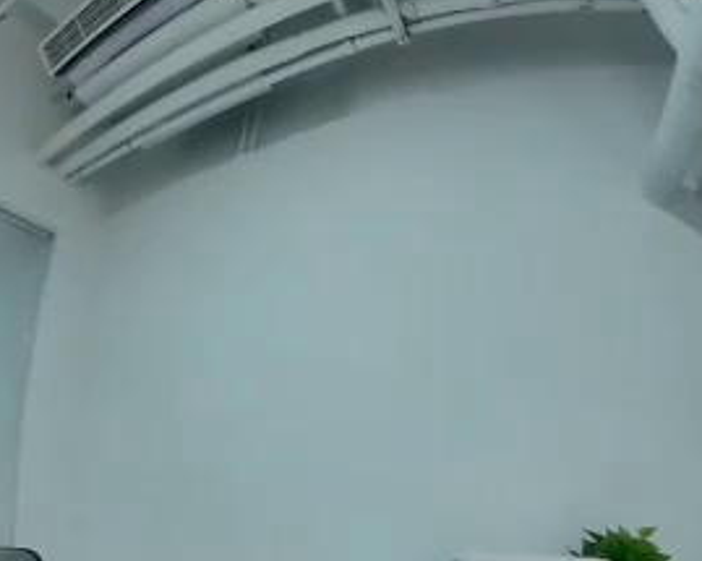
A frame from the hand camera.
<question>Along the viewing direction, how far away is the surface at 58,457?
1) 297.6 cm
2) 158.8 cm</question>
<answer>2</answer>
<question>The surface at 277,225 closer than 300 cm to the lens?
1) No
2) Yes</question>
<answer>2</answer>
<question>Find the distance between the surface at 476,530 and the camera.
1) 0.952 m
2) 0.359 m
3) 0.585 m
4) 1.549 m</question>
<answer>1</answer>
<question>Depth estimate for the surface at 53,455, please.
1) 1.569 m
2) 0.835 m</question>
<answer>1</answer>
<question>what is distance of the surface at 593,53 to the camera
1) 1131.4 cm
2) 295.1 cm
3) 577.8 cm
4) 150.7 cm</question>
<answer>4</answer>
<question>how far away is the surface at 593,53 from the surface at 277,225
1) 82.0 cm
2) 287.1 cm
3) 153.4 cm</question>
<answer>3</answer>
